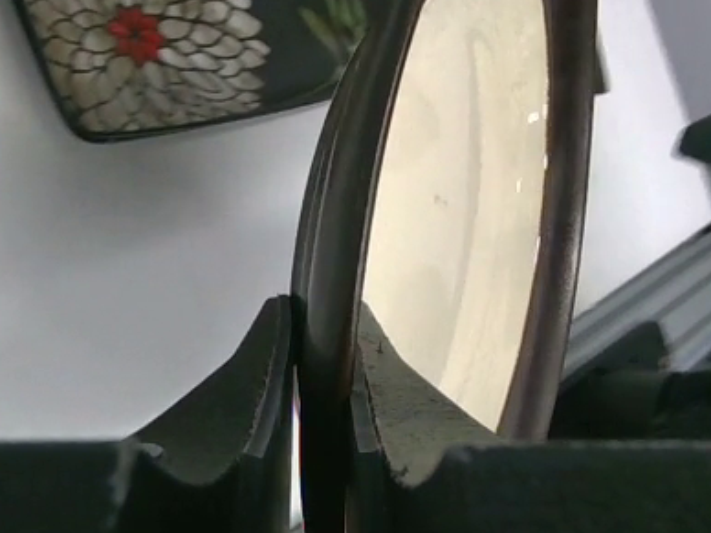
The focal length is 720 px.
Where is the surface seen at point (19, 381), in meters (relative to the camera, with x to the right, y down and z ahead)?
(-0.145, 0.050, 0.306)

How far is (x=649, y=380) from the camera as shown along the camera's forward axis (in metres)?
0.47

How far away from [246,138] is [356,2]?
0.10m

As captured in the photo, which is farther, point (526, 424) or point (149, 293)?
point (149, 293)

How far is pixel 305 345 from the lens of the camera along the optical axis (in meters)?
0.11

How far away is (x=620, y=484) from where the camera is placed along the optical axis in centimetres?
3.4

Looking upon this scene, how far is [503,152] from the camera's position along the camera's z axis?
8.93 inches

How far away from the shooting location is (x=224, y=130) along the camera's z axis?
37.7 centimetres

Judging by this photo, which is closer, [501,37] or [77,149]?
[501,37]

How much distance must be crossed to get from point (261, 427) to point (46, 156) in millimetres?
280

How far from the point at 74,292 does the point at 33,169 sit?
0.06 meters

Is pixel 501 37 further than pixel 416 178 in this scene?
Yes

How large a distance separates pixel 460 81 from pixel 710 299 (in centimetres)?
53.6

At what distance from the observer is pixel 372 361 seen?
4.23 inches

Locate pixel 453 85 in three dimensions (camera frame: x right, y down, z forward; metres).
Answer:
(0.026, -0.048, 0.188)

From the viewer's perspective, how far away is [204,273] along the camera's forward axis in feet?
1.19

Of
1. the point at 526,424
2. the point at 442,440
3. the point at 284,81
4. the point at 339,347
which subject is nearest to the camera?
the point at 442,440

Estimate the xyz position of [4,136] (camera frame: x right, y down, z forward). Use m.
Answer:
(-0.156, -0.058, 0.311)

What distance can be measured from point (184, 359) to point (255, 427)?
28.0 centimetres

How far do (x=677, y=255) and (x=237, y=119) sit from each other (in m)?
0.45

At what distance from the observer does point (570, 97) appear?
10.00 inches

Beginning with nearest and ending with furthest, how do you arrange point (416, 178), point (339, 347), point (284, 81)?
point (339, 347) < point (416, 178) < point (284, 81)

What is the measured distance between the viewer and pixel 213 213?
1.211 feet
